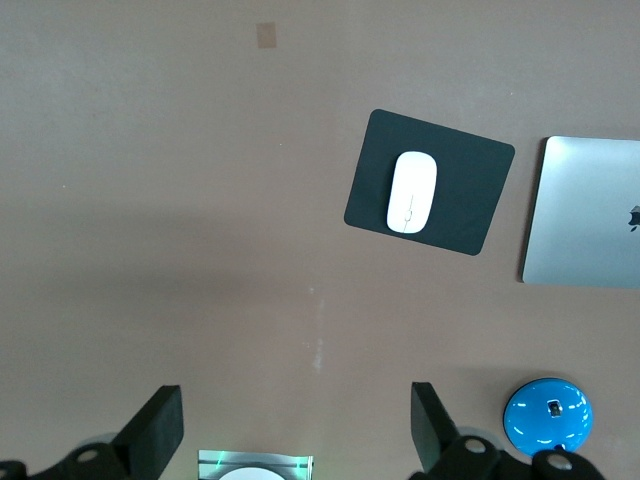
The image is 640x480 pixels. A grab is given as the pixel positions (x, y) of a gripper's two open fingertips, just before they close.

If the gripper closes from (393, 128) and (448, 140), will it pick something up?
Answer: No

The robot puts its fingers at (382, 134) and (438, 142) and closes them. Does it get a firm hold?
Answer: No

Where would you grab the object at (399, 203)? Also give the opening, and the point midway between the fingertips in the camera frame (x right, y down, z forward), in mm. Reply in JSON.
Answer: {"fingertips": [[382, 188], [436, 194]], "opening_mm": 77, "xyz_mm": [120, -73, 538]}

